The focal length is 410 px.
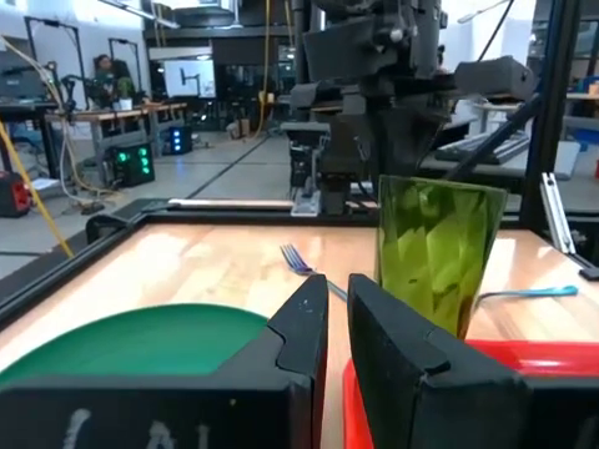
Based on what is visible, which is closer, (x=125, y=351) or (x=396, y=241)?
(x=396, y=241)

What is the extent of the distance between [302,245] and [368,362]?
58.8cm

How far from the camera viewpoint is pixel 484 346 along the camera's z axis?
36.9cm

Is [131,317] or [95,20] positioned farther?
[95,20]

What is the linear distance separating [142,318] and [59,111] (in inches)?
161.00

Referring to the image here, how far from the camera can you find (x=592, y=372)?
1.164 ft

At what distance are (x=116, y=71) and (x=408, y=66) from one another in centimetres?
509.0

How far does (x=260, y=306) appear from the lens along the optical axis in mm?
484

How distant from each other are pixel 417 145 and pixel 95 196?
4.251 meters

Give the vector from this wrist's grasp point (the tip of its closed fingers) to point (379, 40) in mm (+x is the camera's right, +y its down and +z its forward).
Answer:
(39, -133, 138)

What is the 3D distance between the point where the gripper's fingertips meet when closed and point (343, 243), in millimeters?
568

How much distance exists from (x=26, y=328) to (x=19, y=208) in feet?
12.611

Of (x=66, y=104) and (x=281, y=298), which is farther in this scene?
(x=66, y=104)

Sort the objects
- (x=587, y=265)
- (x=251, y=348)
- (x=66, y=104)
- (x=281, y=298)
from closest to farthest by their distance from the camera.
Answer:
(x=251, y=348) < (x=281, y=298) < (x=587, y=265) < (x=66, y=104)

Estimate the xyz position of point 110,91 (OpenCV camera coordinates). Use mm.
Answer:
(-1999, -1404, 4267)

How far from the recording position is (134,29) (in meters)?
5.074

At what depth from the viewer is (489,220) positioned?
0.251 meters

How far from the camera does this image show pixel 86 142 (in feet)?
14.263

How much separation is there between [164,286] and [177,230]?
224 mm

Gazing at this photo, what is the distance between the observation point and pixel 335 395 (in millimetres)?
337

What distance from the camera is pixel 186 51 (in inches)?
196.12

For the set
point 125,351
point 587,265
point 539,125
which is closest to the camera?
point 125,351

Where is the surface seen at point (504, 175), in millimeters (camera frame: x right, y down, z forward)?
(427, -102, 837)

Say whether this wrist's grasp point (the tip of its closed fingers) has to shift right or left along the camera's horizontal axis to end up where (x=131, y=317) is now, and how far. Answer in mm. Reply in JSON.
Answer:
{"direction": "left", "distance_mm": 172}

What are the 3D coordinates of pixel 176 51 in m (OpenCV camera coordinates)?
(-1.519, -2.135, 4.997)

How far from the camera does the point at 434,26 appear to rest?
293mm

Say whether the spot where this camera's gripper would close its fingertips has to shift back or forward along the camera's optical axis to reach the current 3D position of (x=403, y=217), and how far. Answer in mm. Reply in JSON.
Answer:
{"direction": "forward", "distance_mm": 155}
